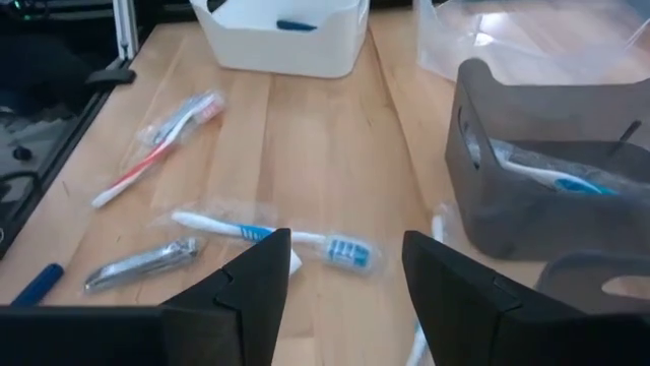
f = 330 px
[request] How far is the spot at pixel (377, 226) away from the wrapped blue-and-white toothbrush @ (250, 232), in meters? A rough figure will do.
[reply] 0.10 meters
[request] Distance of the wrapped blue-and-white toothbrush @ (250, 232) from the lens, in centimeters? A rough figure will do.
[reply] 25 centimeters
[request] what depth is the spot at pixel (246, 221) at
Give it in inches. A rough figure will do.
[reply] 10 inches
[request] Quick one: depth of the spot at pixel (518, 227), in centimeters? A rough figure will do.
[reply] 20 centimeters
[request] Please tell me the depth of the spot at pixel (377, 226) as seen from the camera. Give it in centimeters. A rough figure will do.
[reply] 25 centimeters
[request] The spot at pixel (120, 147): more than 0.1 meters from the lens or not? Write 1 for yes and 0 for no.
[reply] 1
